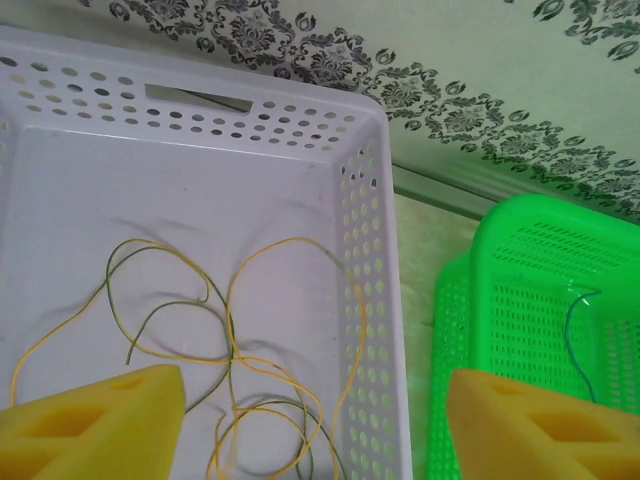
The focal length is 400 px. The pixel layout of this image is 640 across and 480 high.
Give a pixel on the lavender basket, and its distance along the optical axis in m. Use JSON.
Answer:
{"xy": [200, 180], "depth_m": 0.305}

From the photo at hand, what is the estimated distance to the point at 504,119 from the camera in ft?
1.022

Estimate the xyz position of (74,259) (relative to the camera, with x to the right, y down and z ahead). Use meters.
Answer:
(-0.162, 0.011, 0.265)

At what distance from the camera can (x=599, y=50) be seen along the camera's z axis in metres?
0.237

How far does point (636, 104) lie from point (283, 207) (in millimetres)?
264

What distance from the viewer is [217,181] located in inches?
12.16

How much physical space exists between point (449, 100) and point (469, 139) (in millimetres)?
56

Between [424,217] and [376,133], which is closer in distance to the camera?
[376,133]

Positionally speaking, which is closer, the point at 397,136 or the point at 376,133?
the point at 376,133

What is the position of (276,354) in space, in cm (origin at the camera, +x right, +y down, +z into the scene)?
(-2.8, 8.4, 29.7)

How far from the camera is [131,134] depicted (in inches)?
11.37

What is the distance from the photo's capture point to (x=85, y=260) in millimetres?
267

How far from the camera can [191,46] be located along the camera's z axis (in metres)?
0.290

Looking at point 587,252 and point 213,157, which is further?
point 587,252

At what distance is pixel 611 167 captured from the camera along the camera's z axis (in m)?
0.346

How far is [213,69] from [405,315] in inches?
9.67

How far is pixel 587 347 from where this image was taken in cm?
39.8

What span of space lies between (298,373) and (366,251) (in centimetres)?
10.6
